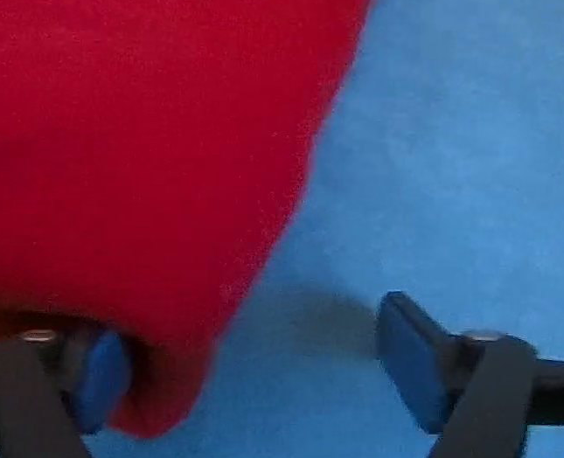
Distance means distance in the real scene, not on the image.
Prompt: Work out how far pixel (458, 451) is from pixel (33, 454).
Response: roughly 4.7 centimetres

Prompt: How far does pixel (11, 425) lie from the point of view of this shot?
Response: roughly 7.1 centimetres

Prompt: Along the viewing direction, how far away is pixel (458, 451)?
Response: roughly 6.8 centimetres

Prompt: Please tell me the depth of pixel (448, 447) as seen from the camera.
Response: roughly 6.9 centimetres

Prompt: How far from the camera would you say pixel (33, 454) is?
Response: roughly 6.6 centimetres

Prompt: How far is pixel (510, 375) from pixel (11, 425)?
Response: roughly 6.5 centimetres

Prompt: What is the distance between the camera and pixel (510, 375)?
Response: roughly 8.4 centimetres

